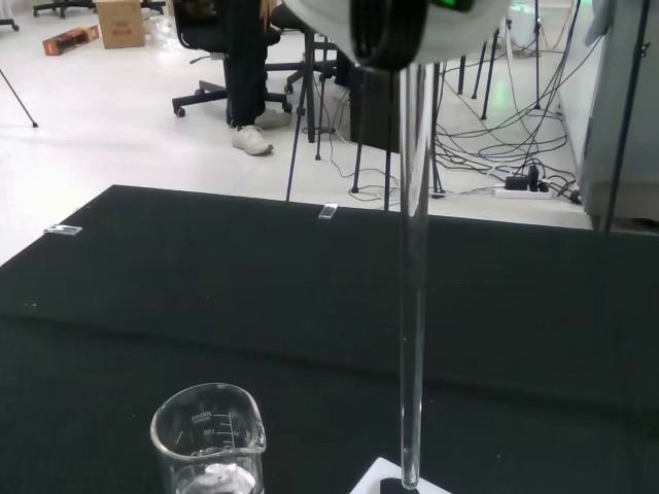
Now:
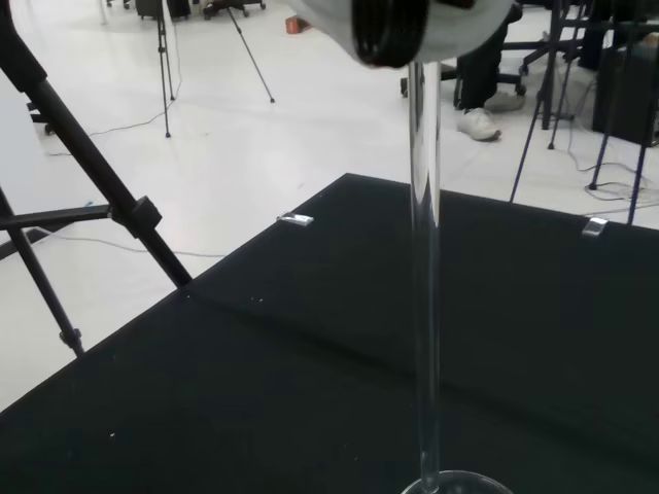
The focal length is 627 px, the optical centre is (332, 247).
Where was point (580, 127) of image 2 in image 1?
[340, 138]
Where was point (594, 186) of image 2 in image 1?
[356, 190]
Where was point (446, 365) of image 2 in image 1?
[211, 331]
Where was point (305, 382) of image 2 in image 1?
[84, 365]
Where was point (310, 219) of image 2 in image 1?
[78, 229]
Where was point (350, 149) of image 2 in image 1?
[127, 170]
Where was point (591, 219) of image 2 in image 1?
[326, 205]
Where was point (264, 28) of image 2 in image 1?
[19, 50]
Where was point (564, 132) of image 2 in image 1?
[326, 143]
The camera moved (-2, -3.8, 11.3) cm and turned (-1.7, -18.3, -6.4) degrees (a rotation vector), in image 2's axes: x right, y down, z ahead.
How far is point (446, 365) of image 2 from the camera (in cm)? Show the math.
Match in image 1: (211, 331)
Lens distortion: small
Without the rotation = (211, 331) rotated by (1.7, 18.3, 6.4) degrees = (405, 308)
Shift in y = 308 - 365 = -57 px
Pixels from centre = 308 - 247 = 61 px
Depth = (focal length * move down - pixels from centre * move ahead) / shift = (627 * (-3.8) - 61 * 11.3) / (-57) = (-2382.6 - 689.3) / (-57) = -3071.9 / (-57) = 53.9 cm
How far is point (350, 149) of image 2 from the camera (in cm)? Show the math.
Match in image 1: (127, 170)
Lens distortion: small
Without the rotation = (127, 170) rotated by (1.7, 18.3, 6.4) degrees = (344, 145)
Shift in x = 344 - 350 = -6 px, too small to triangulate
Estimated depth ≈ 297.2 cm
